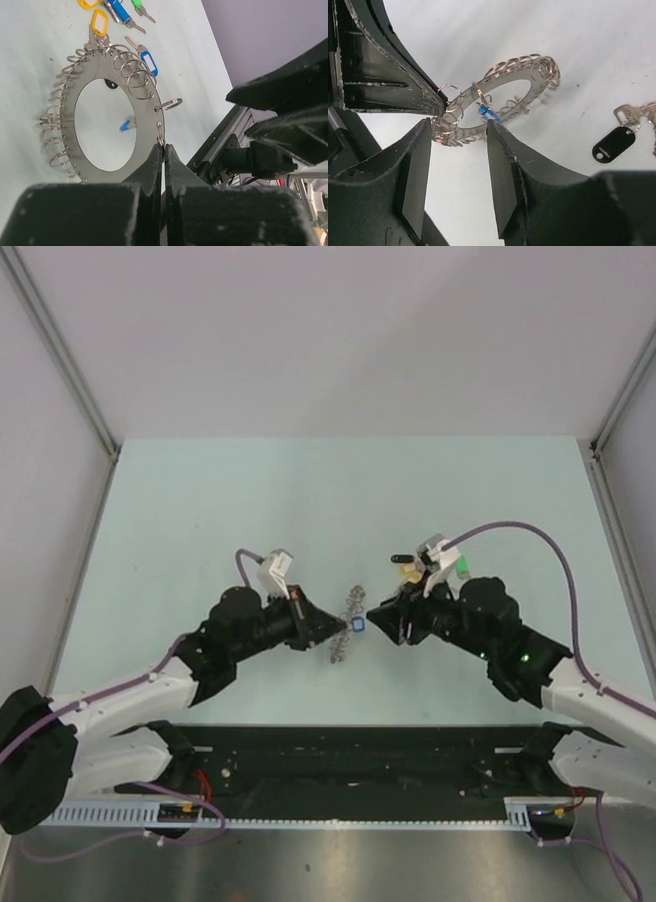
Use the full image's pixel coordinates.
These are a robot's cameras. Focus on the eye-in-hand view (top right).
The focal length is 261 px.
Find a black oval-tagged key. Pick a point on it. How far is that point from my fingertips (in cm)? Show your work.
Where the fingertips would meet: at (458, 124), depth ≈ 14.9 cm
Black oval-tagged key: at (614, 145), depth ≈ 27.2 cm
Forward = object depth − fingertip depth = 27.2 − 14.9 = 12.3 cm
Right of the fingertips ≈ 16.4 cm
Down from the fingertips ≈ 3.6 cm
Straight-line distance = √(forward² + right² + down²) = √(12.3² + 16.4² + 3.6²) = 20.8 cm
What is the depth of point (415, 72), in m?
0.204
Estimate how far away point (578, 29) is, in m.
0.340
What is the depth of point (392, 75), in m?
0.202
